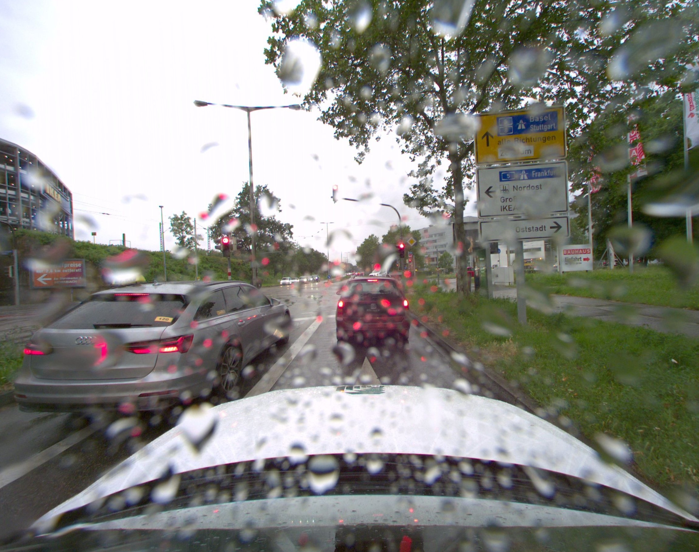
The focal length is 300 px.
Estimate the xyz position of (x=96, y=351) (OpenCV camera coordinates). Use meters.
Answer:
(-2.38, 0.71, 2.87)

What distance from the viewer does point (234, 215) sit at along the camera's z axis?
217 feet

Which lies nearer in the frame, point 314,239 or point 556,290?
point 556,290

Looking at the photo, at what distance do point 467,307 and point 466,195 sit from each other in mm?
3338

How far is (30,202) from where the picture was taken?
61696 millimetres

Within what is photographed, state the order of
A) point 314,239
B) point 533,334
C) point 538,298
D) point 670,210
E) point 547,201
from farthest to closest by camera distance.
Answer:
point 314,239 > point 670,210 > point 538,298 > point 547,201 > point 533,334

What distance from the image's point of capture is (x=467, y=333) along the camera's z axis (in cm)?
692

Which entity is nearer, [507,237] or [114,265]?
[507,237]

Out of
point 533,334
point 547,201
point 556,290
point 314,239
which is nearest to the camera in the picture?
point 533,334

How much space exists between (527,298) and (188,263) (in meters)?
51.4

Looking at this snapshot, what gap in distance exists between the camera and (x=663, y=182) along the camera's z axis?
98.2ft

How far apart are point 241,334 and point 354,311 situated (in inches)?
117

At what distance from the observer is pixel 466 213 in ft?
22.7

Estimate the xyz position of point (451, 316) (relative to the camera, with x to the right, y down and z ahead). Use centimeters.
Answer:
(290, 114, 836)

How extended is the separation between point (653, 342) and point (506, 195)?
3822 mm

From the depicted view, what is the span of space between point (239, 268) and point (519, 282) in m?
61.4

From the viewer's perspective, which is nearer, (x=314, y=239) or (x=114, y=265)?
(x=114, y=265)

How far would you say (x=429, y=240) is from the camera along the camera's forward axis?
7193 millimetres

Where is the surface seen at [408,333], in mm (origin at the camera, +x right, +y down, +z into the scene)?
(1227, 1183, 6156)

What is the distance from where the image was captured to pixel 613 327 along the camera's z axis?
5994 millimetres

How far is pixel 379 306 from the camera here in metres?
6.18

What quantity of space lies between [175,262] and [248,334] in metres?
47.3

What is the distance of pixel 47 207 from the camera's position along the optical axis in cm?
7038
